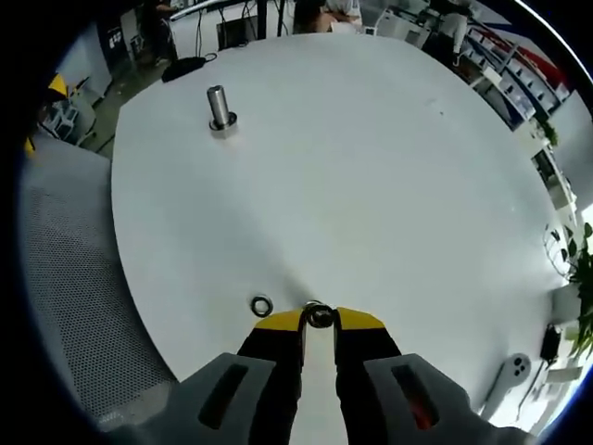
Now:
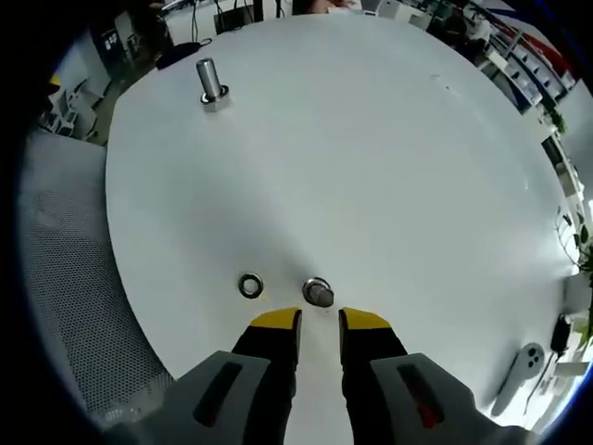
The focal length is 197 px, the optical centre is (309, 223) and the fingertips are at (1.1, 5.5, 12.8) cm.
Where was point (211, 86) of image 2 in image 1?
[221, 114]
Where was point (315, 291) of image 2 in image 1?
[316, 314]
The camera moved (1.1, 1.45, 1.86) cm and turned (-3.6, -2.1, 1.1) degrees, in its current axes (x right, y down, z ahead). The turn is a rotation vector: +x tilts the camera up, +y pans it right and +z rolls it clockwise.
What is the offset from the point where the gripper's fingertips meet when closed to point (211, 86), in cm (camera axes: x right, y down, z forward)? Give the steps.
In image 1: (221, 114)
Lens distortion: too large to triangulate
Depth by eye ~ 15.5 cm
Right of the camera ~ -10.7 cm
Down from the camera ~ -14.8 cm
Offset = (right, down, depth) - fingertips = (-10.7, -14.8, 15.5) - (1.1, 5.5, 12.8) = (-11.8, -20.3, 2.7) cm
Would closing now pinch that exact spot? no
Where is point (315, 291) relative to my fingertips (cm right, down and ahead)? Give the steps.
In image 1: (316, 314)
Lens distortion: too large to triangulate
Depth by eye ~ 14.1 cm
Right of the camera ~ 0.4 cm
Down from the camera ~ 5.1 cm
Offset = (right, down, depth) - fingertips = (0.4, 5.1, 14.1) - (1.1, 5.5, 12.8) = (-0.7, -0.4, 1.3) cm
Would closing now pinch that exact spot? maybe
